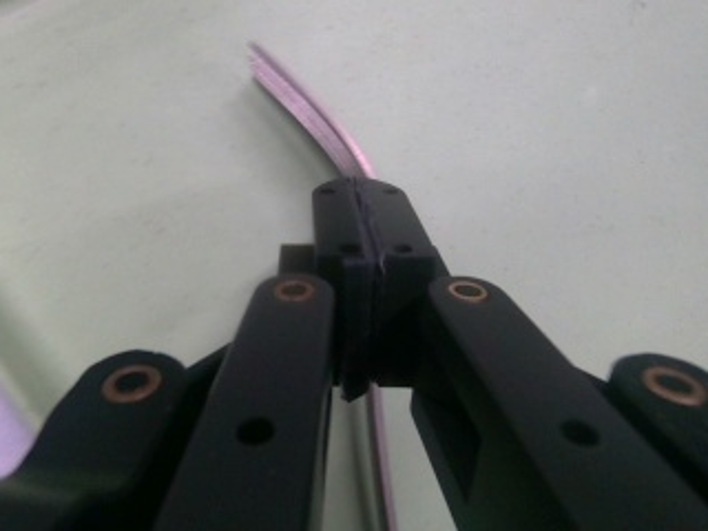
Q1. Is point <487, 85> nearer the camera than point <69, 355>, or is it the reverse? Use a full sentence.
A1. For point <487, 85> versus point <69, 355>, closer to the camera is point <69, 355>.

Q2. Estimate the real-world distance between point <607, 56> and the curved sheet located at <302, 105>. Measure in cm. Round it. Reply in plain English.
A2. Straight-line distance, point <607, 56> to the curved sheet located at <302, 105>: 10 cm.

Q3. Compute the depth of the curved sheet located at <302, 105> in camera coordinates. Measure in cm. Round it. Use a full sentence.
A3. Looking through the camera, the curved sheet located at <302, 105> is about 13 cm away.

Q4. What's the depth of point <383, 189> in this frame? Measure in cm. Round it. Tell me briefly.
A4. The depth at point <383, 189> is 11 cm.

